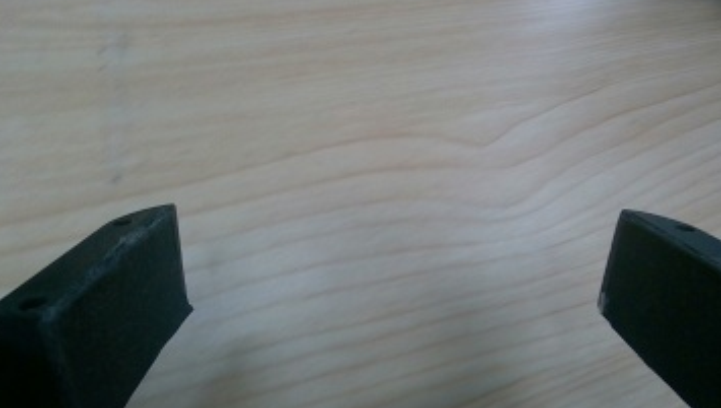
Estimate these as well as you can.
Is the point at (397, 317) less than 11 inches away from where the picture was taken? Return JSON.
Answer:
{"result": true}
Please determine whether the point at (86, 356) is closer to the camera than the point at (348, 153). Return JSON.
Answer:
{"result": true}
distance from the point at (711, 382) to the point at (348, 153)? Report lengths in inches. Return JSON.
Answer:
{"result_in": 4.3}
